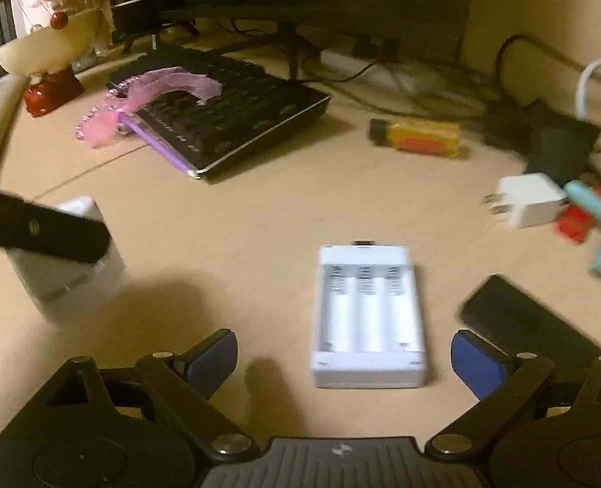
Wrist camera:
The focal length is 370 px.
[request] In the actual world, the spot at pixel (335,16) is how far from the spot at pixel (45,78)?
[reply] Roughly 52.2 centimetres
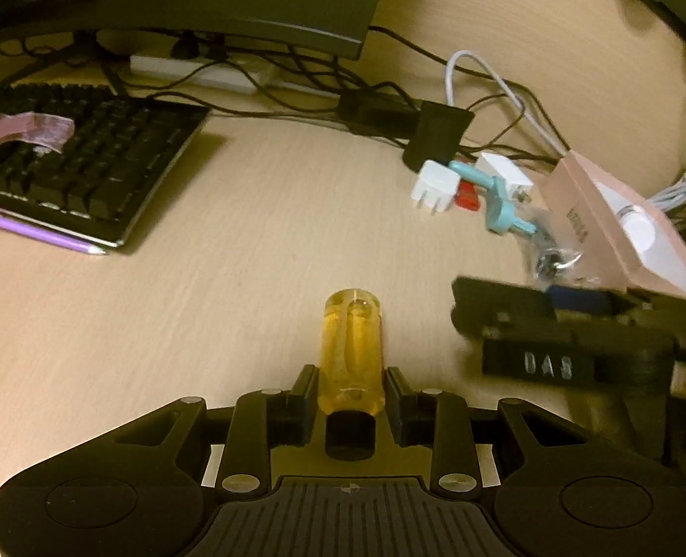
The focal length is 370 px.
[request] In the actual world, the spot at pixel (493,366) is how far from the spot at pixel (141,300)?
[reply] Roughly 18.0 centimetres
